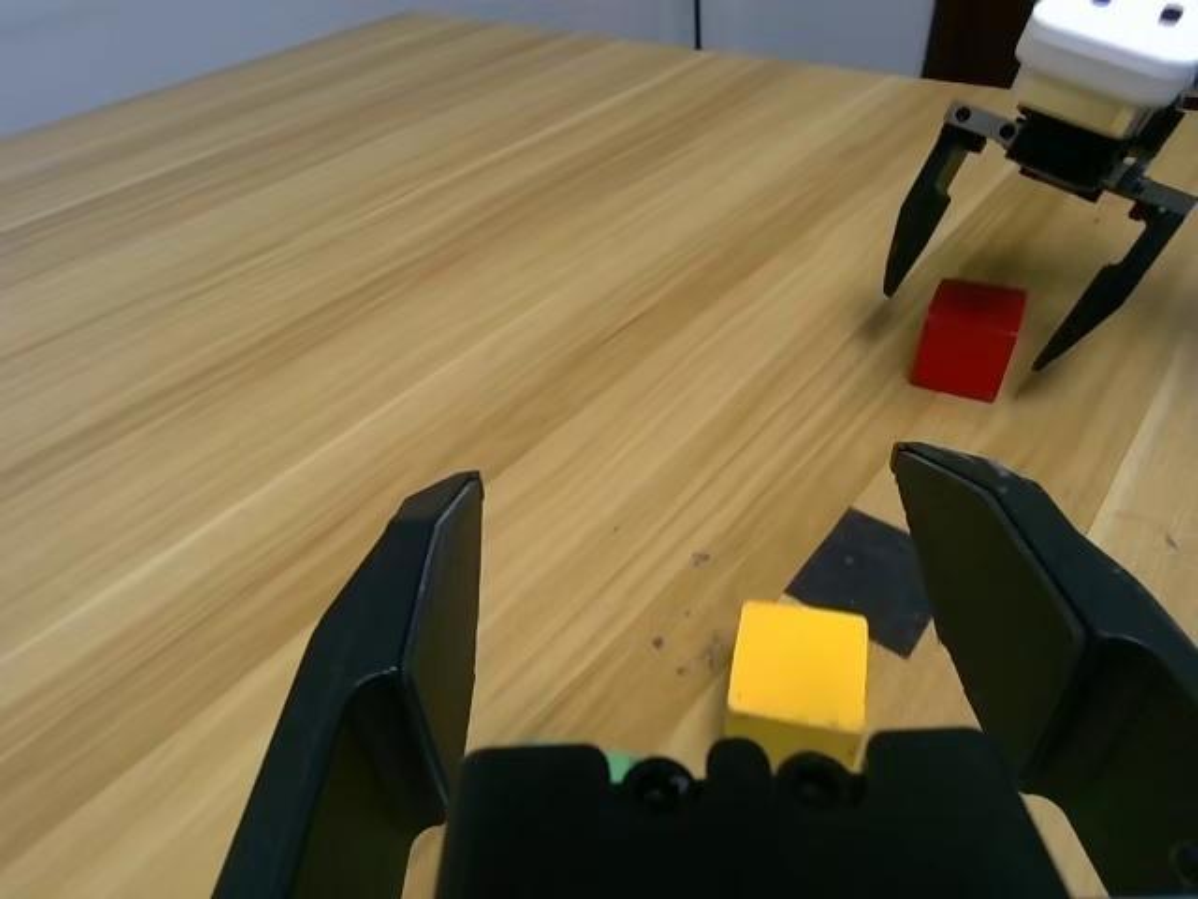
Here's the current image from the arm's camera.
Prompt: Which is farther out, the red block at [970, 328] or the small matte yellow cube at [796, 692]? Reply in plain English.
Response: Out of the red block at [970, 328] and the small matte yellow cube at [796, 692], the one further from the camera is the red block.

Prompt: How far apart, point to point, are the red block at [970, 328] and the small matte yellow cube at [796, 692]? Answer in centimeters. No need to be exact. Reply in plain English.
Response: Going straight from the red block at [970, 328] to the small matte yellow cube at [796, 692] covers 20 cm.

